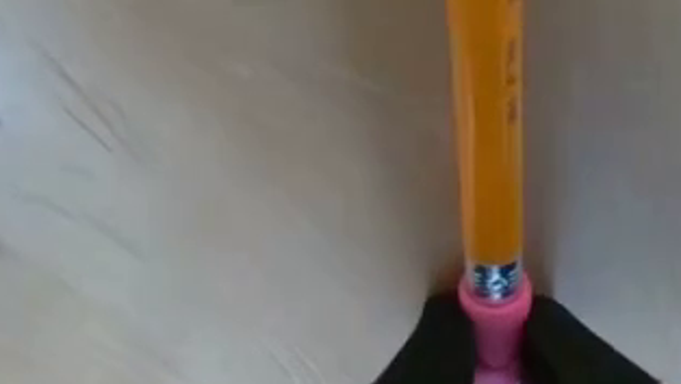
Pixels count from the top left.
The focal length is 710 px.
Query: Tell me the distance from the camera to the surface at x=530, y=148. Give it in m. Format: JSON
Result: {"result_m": 0.082}
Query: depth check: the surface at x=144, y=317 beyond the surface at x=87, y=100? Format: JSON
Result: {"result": true}
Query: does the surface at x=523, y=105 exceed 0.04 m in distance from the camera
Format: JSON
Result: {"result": true}
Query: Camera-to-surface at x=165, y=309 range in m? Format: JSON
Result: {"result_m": 0.105}
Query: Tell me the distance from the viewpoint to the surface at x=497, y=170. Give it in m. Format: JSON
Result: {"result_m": 0.079}
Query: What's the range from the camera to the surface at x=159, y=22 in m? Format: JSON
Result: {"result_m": 0.078}
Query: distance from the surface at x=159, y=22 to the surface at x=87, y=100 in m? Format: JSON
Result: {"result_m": 0.014}
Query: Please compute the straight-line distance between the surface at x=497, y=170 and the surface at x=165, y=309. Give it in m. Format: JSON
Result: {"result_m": 0.054}
